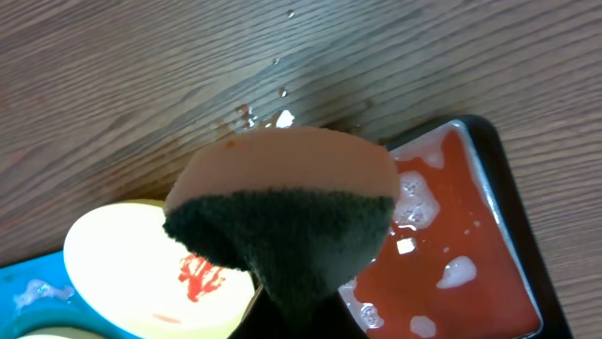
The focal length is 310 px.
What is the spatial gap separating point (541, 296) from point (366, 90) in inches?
10.17

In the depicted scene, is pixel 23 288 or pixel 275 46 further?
pixel 23 288

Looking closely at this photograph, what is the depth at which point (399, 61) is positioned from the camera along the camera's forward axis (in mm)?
248

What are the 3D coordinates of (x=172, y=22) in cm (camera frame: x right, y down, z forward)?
(-10.4, -12.1, 25.1)

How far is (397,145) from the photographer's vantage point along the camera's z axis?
0.863 feet

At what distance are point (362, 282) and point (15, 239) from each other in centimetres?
37.7

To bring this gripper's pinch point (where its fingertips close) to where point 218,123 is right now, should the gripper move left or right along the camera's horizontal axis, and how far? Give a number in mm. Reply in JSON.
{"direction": "left", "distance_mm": 71}

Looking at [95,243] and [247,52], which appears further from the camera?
[95,243]

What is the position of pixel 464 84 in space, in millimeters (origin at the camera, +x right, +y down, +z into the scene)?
(137, -69, 249)

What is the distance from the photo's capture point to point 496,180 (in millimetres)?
260

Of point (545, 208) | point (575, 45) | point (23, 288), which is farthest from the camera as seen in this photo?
point (23, 288)

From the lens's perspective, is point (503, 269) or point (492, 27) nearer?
point (492, 27)

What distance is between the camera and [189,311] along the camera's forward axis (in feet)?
1.08

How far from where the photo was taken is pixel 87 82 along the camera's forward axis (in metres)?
0.27

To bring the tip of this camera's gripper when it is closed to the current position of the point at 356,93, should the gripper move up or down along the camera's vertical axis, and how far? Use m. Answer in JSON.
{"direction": "up", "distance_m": 0.098}

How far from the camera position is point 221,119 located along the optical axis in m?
0.27

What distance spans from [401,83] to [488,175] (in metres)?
0.11

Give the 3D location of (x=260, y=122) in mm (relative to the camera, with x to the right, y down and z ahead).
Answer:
(-34, -40, 272)

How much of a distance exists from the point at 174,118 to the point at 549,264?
1.257 feet

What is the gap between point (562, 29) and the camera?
233 millimetres

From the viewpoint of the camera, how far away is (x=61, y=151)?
295 mm

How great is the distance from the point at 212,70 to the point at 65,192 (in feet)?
0.66

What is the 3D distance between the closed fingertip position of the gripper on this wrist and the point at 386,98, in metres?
0.20

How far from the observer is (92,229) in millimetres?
280

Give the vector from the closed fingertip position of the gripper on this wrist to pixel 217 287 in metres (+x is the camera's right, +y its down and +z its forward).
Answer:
(-0.081, 0.086, 0.212)

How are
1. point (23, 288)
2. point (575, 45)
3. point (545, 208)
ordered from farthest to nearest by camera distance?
point (23, 288) → point (545, 208) → point (575, 45)

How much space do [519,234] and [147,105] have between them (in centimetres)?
35.2
